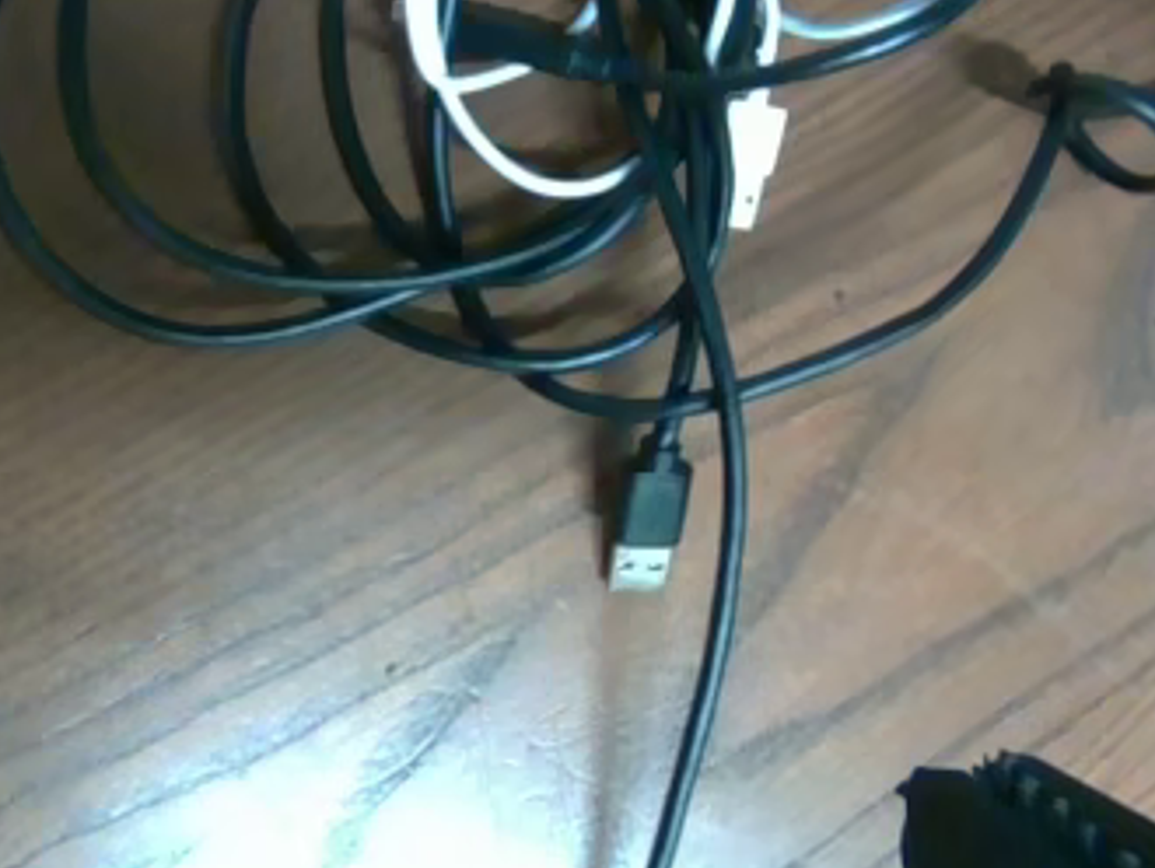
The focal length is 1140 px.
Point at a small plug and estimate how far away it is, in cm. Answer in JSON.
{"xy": [656, 495], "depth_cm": 23.5}
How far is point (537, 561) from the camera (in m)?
0.237
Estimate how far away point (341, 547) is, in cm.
22.9
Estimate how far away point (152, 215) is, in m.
0.222
